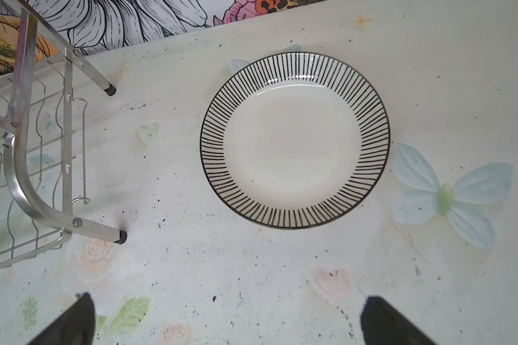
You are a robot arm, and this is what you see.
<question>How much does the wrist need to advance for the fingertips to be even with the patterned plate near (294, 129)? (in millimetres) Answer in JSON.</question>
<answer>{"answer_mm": 256}</answer>
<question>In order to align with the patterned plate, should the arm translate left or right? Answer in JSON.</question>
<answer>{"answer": "right"}</answer>
